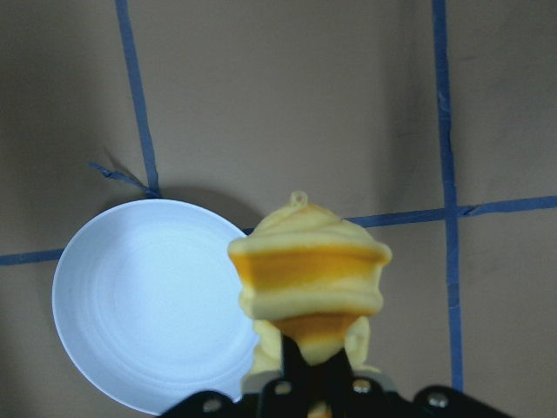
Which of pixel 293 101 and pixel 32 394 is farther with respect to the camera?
pixel 32 394

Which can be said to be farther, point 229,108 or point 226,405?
point 229,108

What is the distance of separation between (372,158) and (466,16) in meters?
0.127

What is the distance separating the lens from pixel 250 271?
0.470 ft

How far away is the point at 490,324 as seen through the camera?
355 mm

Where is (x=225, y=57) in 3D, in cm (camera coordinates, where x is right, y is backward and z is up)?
(-4.4, -32.4, 12.1)

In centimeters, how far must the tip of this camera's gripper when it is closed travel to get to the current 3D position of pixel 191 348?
25.0

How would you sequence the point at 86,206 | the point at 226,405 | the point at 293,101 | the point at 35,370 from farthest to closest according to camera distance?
the point at 35,370
the point at 86,206
the point at 293,101
the point at 226,405

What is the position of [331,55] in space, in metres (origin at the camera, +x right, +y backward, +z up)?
(0.040, -0.318, 0.121)

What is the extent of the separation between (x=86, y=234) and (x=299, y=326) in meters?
0.258

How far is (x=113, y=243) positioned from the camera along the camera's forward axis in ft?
1.162

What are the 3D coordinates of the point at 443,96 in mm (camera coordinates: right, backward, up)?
(128, -319, 89)

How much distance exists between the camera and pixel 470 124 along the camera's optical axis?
32.2cm

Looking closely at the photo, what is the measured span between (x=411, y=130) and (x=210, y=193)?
0.175m

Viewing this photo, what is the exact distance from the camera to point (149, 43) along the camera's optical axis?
325 millimetres

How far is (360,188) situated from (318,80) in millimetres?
94

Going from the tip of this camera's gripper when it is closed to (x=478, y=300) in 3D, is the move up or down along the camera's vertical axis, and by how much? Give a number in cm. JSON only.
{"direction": "down", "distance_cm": 2.2}

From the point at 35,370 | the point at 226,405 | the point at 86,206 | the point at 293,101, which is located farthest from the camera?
the point at 35,370

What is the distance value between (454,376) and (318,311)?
296 millimetres

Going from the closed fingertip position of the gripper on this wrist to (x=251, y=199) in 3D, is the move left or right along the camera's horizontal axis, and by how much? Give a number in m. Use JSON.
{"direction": "left", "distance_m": 0.036}

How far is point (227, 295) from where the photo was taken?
0.365m

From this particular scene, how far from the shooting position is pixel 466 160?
0.328 meters

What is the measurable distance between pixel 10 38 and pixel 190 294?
0.861ft

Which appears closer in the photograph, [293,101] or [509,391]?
[293,101]

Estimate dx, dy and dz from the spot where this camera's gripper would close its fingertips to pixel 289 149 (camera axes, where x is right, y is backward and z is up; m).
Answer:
(-0.004, -0.175, 0.107)

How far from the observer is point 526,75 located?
311 millimetres

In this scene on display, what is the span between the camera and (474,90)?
316 mm
